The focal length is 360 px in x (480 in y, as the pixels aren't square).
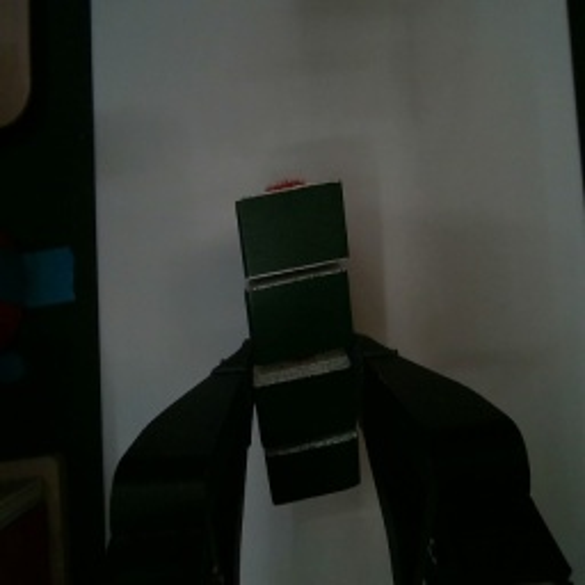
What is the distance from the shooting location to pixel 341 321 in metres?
0.121

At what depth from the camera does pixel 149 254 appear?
19.8 centimetres

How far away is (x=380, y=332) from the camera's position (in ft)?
0.634

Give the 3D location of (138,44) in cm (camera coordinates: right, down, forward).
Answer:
(-8.7, -10.5, 19.8)

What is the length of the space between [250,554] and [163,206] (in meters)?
0.150

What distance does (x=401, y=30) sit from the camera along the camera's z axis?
195 mm

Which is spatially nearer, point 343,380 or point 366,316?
point 343,380

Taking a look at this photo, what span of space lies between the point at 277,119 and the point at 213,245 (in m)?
0.063

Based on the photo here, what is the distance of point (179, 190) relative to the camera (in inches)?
7.79

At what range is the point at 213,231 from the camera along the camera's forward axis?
198 millimetres

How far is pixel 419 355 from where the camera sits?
0.192 metres

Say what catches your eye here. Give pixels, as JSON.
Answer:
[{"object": "roll", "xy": [298, 277]}, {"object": "cutting board", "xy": [455, 231]}]

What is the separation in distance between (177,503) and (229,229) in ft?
0.464

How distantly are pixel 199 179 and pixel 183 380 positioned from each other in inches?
3.30

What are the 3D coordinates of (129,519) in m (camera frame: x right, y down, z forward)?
(-0.032, 0.033, 0.069)

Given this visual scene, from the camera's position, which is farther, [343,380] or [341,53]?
[341,53]

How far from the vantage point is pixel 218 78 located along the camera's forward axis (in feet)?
0.648
